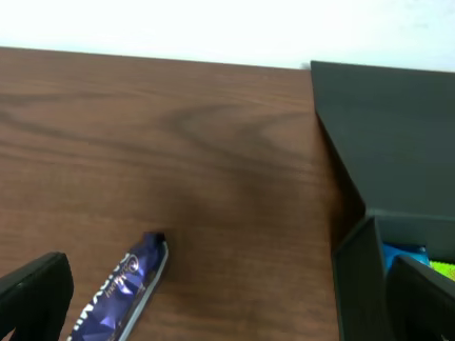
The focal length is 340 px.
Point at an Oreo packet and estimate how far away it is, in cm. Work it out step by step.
Position in the image: (110, 315)
Endpoints: (105, 281), (144, 304)
Size in pixels = √((144 - 105)² + (304 - 281)²) = 45 px
Actual size ≈ 3.2 cm
Depth = focal length · actual size / size in pixels = 340 · 3.2 / 45 = 24.2 cm
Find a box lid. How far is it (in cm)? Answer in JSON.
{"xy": [437, 163], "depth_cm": 28.3}
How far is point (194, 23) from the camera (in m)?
0.413
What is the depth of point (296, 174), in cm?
33.2
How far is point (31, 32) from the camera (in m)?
0.434
